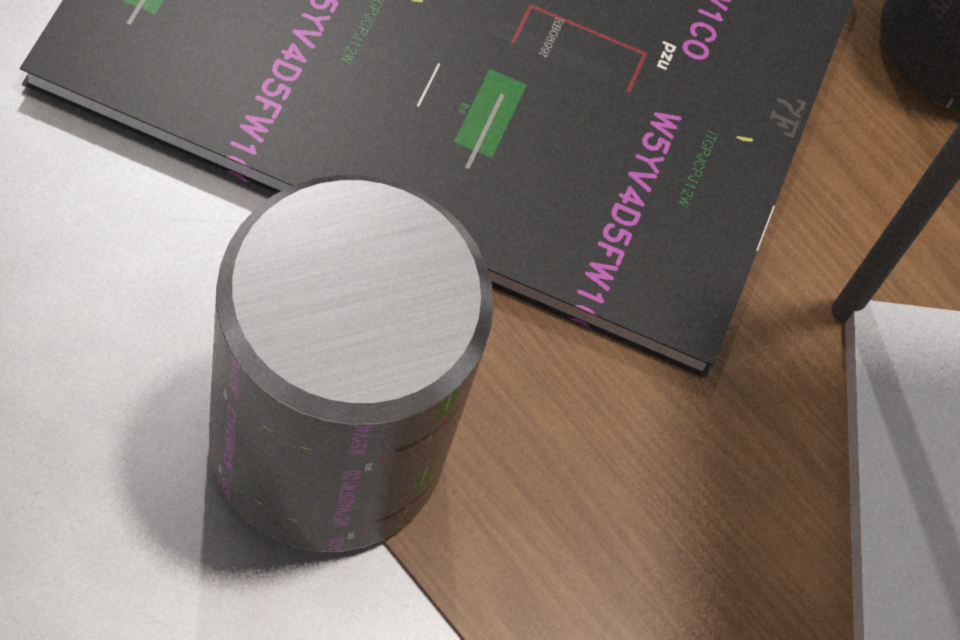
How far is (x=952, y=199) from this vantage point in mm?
682

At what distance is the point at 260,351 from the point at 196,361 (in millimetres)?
123

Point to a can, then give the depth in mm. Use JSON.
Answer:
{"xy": [343, 358], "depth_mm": 500}

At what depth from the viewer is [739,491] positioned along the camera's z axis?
2.036 ft

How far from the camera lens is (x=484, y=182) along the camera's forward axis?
25.37 inches

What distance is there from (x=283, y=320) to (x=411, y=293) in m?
0.035

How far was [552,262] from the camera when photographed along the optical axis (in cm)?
63.5

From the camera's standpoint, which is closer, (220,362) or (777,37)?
(220,362)

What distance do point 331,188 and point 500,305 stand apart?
129mm

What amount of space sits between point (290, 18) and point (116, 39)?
0.195ft

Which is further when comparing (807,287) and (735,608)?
(807,287)

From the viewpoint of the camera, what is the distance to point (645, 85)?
67.1cm

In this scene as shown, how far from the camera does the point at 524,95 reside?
0.662 m

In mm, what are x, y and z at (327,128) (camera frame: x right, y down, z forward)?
(-51, -64, 645)

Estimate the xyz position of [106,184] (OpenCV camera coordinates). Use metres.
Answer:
(-0.124, -0.045, 0.638)

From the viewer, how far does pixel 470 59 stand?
2.182 feet

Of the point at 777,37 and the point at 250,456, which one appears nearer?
the point at 250,456

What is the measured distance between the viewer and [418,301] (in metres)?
0.510
